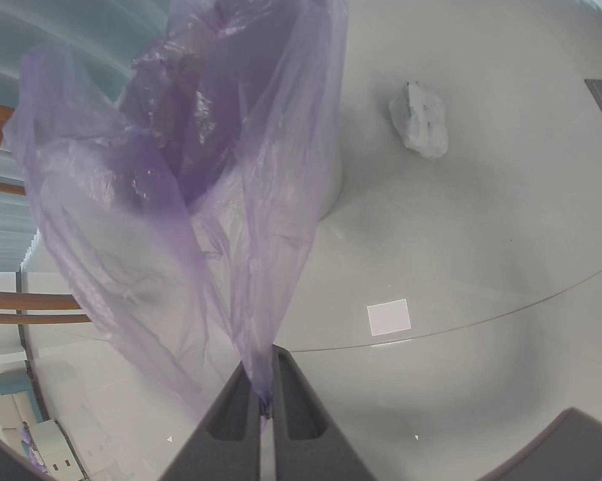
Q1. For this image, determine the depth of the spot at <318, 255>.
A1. The spot at <318, 255> lies at roughly 0.327 m from the camera.

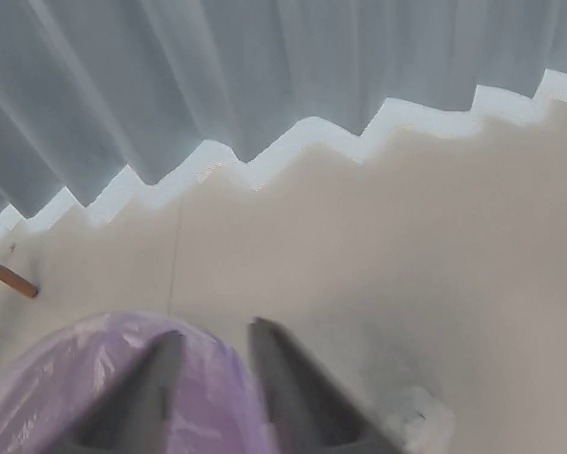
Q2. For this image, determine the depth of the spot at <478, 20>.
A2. The spot at <478, 20> lies at roughly 0.419 m from the camera.

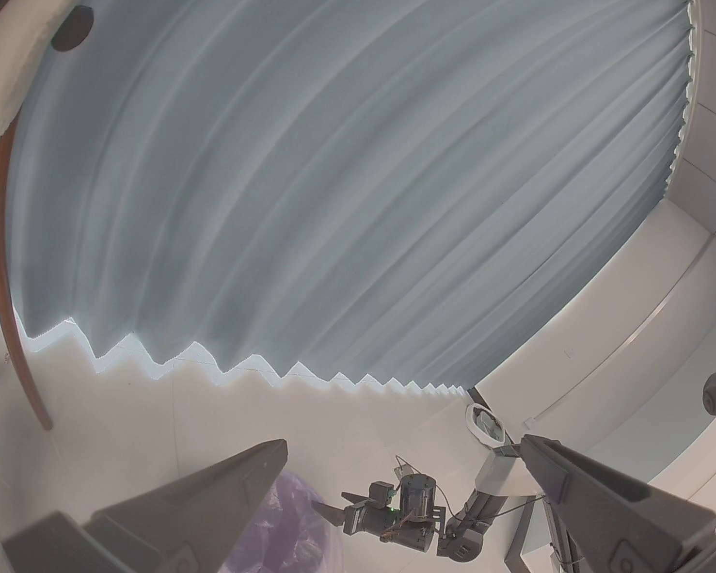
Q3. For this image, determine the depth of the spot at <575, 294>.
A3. The spot at <575, 294> lies at roughly 1.585 m from the camera.

